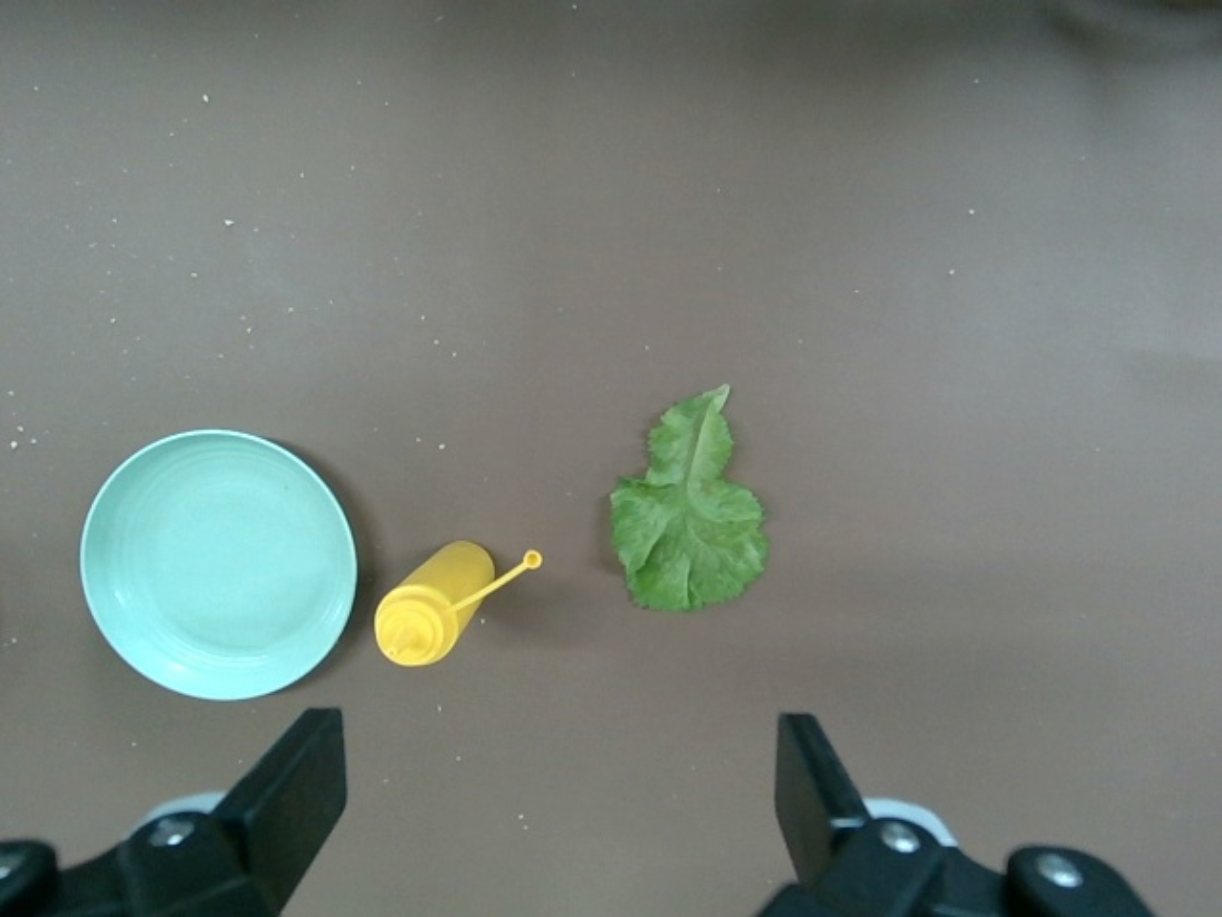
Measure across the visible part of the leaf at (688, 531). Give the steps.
Actual size ~ 13.6 cm
Edges: (659, 423), (708, 602)
Size in the image = sqrt((708 - 659)**2 + (602 - 423)**2) = 186 px
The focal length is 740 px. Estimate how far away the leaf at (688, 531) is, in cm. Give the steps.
Depth = focal length * actual size / size in the image = 740 * 13.6 / 186 = 54.1 cm
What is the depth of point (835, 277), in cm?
53.2
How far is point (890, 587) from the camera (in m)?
0.552
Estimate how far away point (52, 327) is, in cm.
53.9
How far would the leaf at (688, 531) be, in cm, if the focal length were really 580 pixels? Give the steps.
Depth = focal length * actual size / size in the image = 580 * 13.6 / 186 = 42.4 cm
